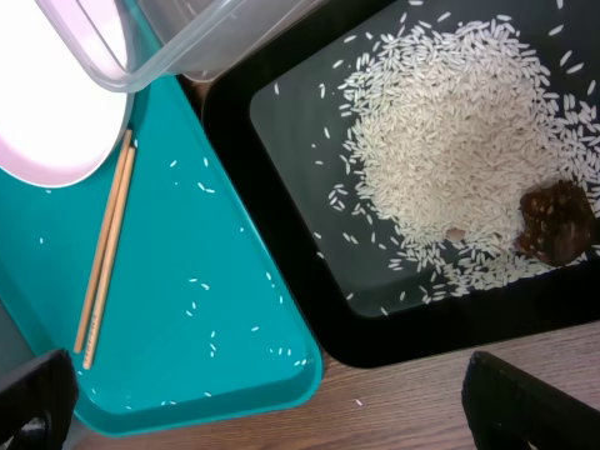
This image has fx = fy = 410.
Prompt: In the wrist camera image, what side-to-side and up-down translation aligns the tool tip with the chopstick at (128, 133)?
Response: Left: 0.101m, then up: 0.010m

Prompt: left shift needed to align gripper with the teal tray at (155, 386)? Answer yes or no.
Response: Yes

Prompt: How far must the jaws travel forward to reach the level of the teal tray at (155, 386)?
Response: 0.206m

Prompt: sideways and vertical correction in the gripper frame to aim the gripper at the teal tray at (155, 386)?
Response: Left: 0.106m, then down: 0.223m

